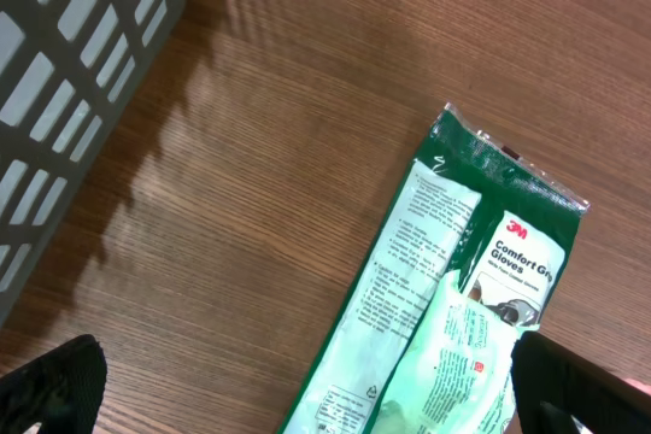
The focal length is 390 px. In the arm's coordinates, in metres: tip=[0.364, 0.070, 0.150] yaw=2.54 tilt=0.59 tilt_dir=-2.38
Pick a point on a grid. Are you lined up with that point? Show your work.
Grid: at (36, 64)
Going straight down, the gripper lands at: (274, 300)
Gap right in the picture ~ -0.090 m
Gap up in the picture ~ 0.091 m
Picture right, in the arm's axes = (cos(yaw), sin(yaw)) = (cos(2.54), sin(2.54)) = (-0.824, 0.566)
Picture up, in the arm's axes = (-sin(yaw), cos(yaw)) = (-0.566, -0.824)
Move = gap right * picture right + gap up * picture up = -0.090 * (-0.824, 0.566) + 0.091 * (-0.566, -0.824) = (0.023, -0.126) m
New position = tip + move = (0.364, 0.070) + (0.023, -0.126) = (0.387, -0.056) m
Length of the move = sqrt(0.023**2 + (-0.126)**2) = 0.128 m
Lined up (within 0.02 m)? 0.128 >= 0.02, so no
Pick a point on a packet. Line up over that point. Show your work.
Packet: at (481, 221)
Going straight down, the gripper lands at: (274, 300)
Gap right in the picture ~ 0.140 m
Gap up in the picture ~ 0.054 m
Picture right, in the arm's axes = (cos(yaw), sin(yaw)) = (cos(2.54), sin(2.54)) = (-0.824, 0.566)
Picture up, in the arm's axes = (-sin(yaw), cos(yaw)) = (-0.566, -0.824)
Move = gap right * picture right + gap up * picture up = 0.140 * (-0.824, 0.566) + 0.054 * (-0.566, -0.824) = (-0.146, 0.035) m
New position = tip + move = (0.364, 0.070) + (-0.146, 0.035) = (0.218, 0.105) m
Length of the move = sqrt((-0.146)**2 + 0.035**2) = 0.150 m
Lined up to begin with (within 0.02 m)? 0.150 >= 0.02, so no
